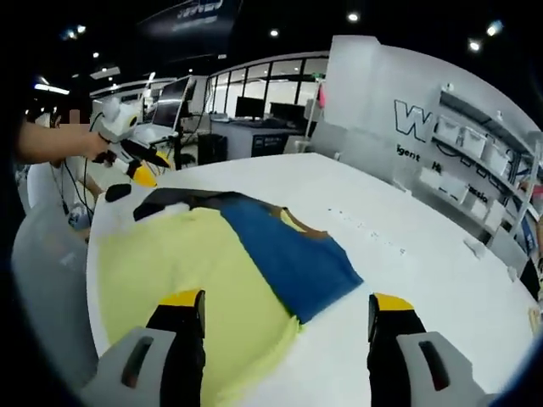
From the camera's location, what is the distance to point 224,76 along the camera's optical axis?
15.077ft

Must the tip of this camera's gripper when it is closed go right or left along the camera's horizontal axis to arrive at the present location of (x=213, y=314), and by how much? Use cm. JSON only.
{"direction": "left", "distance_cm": 9.9}

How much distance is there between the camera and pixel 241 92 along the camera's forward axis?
4318 mm

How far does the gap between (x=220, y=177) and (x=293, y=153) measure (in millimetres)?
1911

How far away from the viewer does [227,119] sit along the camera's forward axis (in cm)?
251.0

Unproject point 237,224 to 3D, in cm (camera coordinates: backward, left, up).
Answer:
(-36.1, 8.9, -2.5)

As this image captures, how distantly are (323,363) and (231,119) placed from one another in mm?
3091

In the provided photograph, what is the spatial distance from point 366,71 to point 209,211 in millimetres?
2691

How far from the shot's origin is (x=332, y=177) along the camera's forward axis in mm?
736

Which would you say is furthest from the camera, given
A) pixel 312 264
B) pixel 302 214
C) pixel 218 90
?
pixel 218 90

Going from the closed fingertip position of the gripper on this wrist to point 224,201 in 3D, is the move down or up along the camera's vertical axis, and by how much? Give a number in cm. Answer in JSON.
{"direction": "up", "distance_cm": 8.1}

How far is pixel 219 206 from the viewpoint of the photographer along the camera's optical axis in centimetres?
40.5

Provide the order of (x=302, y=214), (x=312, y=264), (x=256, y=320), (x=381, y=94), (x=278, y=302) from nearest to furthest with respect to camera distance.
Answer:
(x=256, y=320) → (x=278, y=302) → (x=312, y=264) → (x=302, y=214) → (x=381, y=94)

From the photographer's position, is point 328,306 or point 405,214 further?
point 405,214

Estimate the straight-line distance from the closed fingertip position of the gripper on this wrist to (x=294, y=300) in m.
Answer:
0.120

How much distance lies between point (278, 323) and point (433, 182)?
2.069 metres

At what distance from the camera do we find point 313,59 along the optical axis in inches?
106.84

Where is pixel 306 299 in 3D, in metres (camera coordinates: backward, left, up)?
(-0.230, -0.035, -0.124)

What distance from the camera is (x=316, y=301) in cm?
22.9

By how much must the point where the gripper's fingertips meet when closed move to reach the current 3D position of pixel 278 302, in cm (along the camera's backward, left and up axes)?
(-10.1, 1.5, -7.1)

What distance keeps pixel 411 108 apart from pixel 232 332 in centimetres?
283.5

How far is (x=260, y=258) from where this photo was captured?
294 millimetres

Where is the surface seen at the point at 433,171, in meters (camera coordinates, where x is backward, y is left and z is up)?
(-1.360, -1.618, 0.428)

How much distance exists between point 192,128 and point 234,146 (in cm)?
254.3

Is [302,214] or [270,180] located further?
[270,180]

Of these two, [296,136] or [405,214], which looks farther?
[296,136]

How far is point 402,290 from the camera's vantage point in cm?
26.2
